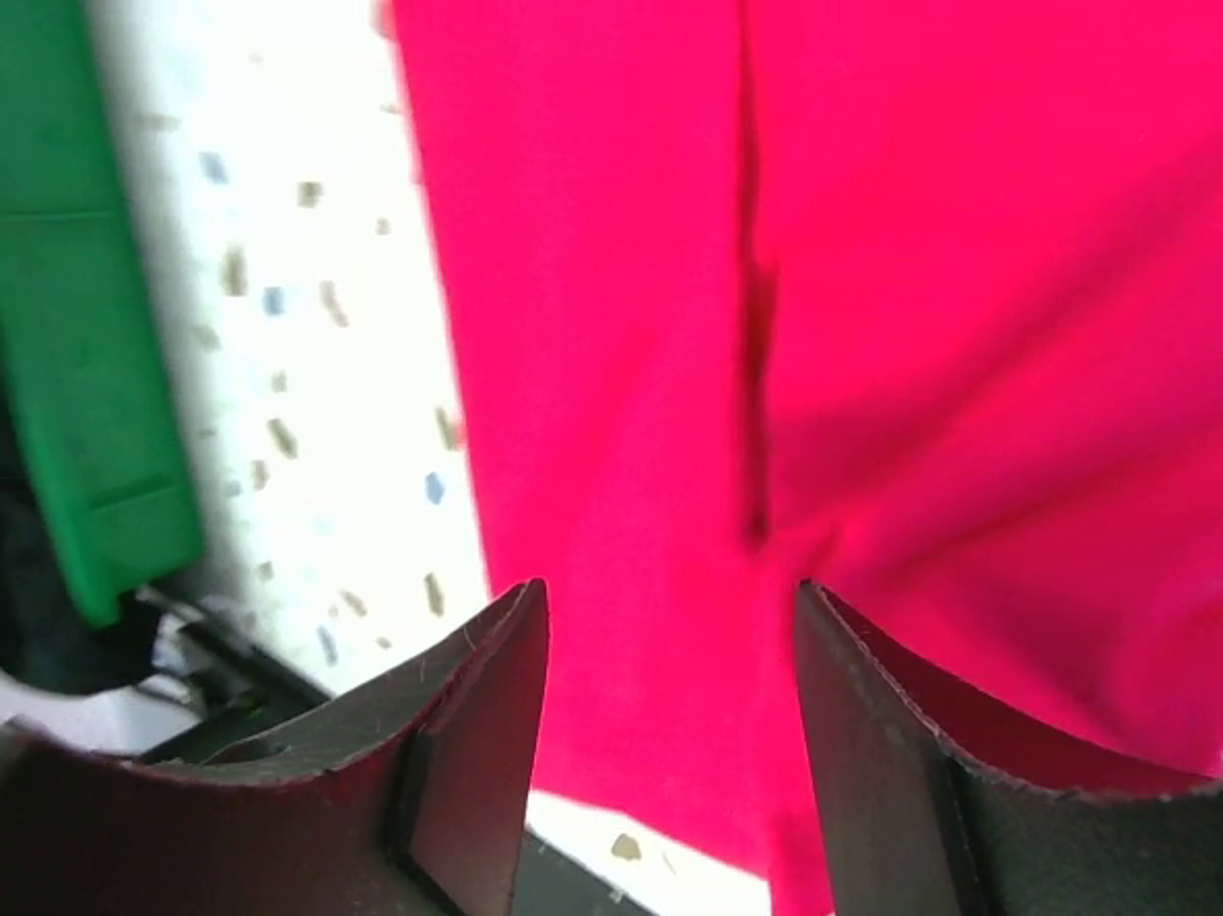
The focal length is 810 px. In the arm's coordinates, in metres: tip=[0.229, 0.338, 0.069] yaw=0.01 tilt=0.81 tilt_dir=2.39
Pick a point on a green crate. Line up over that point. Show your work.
Green crate: pixel (85, 378)
Spot straight below the gripper: (814, 518)
Offset right in the image ≈ -0.321 m
Offset up in the image ≈ 0.003 m
Image right, in the arm's axes = (cos(yaw), sin(yaw)) = (cos(0.01), sin(0.01)) = (1.000, 0.010)
Image up, in the arm's axes = (-sin(yaw), cos(yaw)) = (-0.010, 1.000)
Move = offset right * image right + offset up * image up = -0.321 * (1.000, 0.010) + 0.003 * (-0.010, 1.000) = (-0.321, 0.000) m
Goal = tip + move = (0.229, 0.338) + (-0.321, 0.000) = (-0.092, 0.338) m
Distance to move = sqrt((-0.321)^2 + 0.000^2) = 0.321 m
Lined up to begin with (within 0.02 m)? 0.321 >= 0.02, so no
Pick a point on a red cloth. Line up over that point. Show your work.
Red cloth: pixel (914, 306)
Spot straight below the gripper: (814, 518)
Offset right in the image ≈ 0.022 m
Offset up in the image ≈ 0.051 m
Image right, in the arm's axes = (cos(yaw), sin(yaw)) = (cos(0.01), sin(0.01)) = (1.000, 0.010)
Image up, in the arm's axes = (-sin(yaw), cos(yaw)) = (-0.010, 1.000)
Move = offset right * image right + offset up * image up = 0.022 * (1.000, 0.010) + 0.051 * (-0.010, 1.000) = (0.021, 0.051) m
Goal = tip + move = (0.229, 0.338) + (0.021, 0.051) = (0.250, 0.389) m
Distance to move = sqrt(0.021^2 + 0.051^2) = 0.055 m
Lined up to begin with (within 0.02 m)? 0.055 >= 0.02, so no
